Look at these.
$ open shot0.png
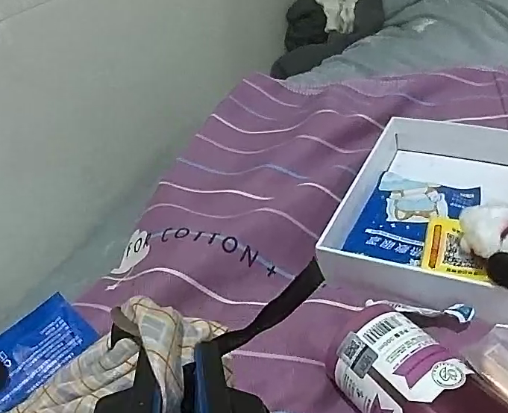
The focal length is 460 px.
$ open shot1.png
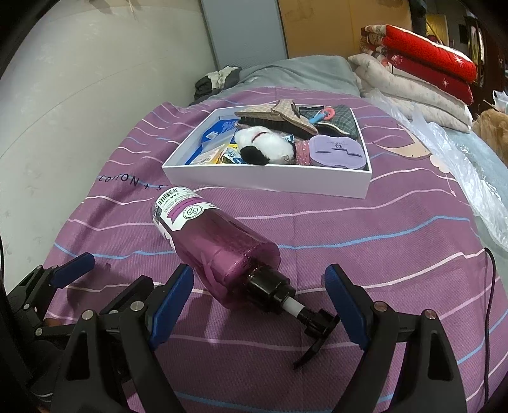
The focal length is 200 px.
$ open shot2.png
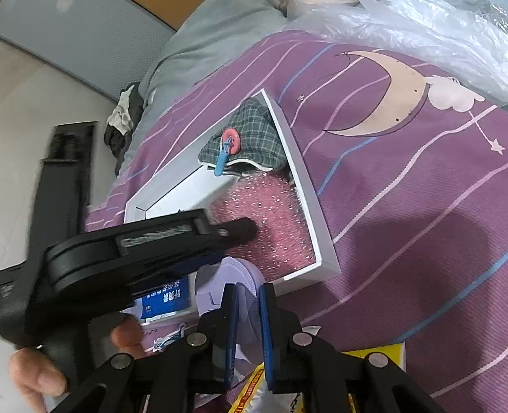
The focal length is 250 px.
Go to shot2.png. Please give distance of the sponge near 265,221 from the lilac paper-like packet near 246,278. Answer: 87 millimeters
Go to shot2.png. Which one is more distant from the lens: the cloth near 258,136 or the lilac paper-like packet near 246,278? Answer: the cloth
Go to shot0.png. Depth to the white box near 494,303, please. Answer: 257 millimeters
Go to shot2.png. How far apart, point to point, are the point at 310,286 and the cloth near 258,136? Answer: 126 millimeters
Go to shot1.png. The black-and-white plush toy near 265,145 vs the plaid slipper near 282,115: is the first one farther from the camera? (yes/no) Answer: no
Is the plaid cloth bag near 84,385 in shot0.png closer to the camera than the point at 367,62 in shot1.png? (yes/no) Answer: yes
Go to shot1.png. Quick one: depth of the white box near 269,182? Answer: 216 millimeters
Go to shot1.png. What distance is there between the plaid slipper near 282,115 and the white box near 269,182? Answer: 115 millimeters
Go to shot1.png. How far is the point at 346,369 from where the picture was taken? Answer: 83 millimeters
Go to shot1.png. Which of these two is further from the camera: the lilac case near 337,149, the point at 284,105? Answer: the point at 284,105
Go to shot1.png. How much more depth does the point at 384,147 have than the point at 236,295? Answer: 122 millimeters
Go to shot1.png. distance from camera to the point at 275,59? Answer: 860 millimeters
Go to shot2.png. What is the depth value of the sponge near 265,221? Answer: 197 millimeters
